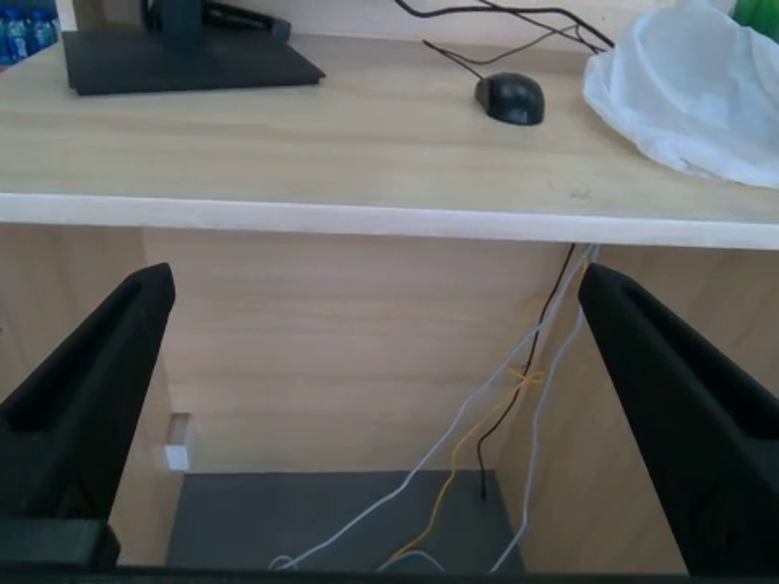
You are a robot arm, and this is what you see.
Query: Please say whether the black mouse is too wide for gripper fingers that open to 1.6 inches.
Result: Yep
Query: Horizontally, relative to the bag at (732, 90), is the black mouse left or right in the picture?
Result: Left
